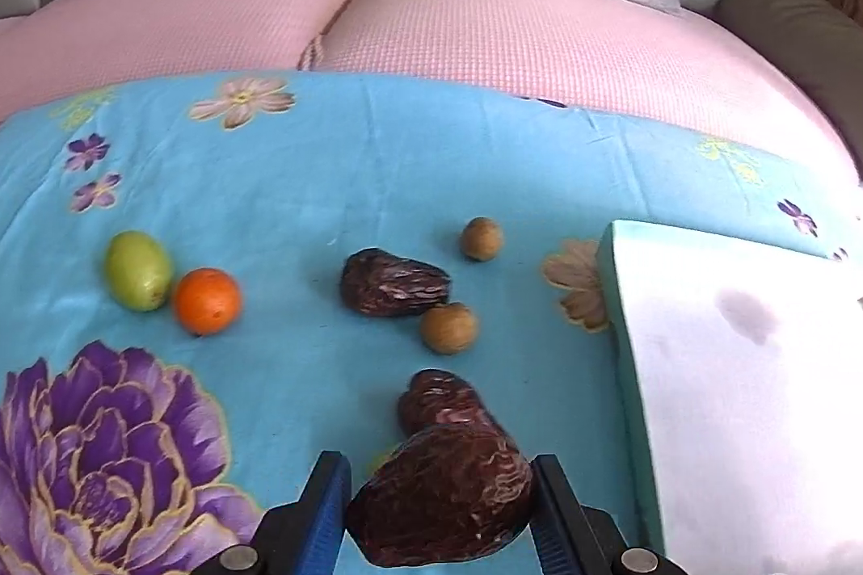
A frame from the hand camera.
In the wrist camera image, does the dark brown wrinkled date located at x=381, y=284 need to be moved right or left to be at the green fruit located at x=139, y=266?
Left.
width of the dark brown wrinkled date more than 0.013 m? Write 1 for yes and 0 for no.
1
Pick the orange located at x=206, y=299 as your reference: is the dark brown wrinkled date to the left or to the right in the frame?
Right.
